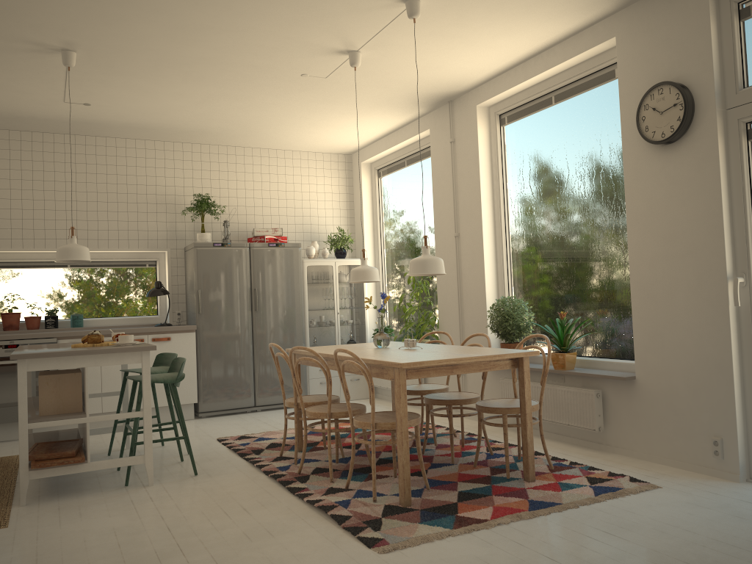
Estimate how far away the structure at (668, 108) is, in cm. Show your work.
Edge pixels: (665, 81), (665, 144)
Actual span ≈ 37.9 cm
Span in pixels = 144 - 81 = 63 px
Focal length ≈ 650 px
Distance = focal length * actual span / span in pixels = 650 * 37.9 / 63 = 391.0 cm
